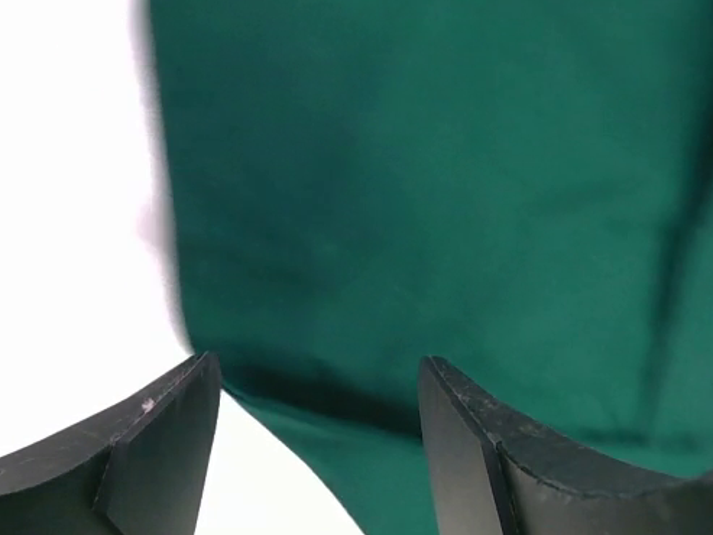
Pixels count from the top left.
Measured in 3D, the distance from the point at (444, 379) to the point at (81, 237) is 11.1 centimetres.
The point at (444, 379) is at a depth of 12.1 centimetres.
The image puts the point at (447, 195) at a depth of 18.3 centimetres.
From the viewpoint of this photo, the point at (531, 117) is 18.0 centimetres away.
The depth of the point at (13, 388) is 17.3 centimetres.
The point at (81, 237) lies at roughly 16.1 centimetres from the camera.
